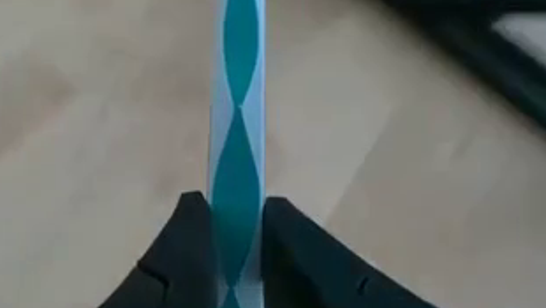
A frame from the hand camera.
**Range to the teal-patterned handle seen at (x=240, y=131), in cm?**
10.1 cm.

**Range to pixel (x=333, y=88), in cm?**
47.5 cm.

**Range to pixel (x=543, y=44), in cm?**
61.1 cm.

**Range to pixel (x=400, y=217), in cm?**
44.1 cm.

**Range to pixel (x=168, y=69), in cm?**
41.0 cm.

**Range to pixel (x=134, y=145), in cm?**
36.9 cm.

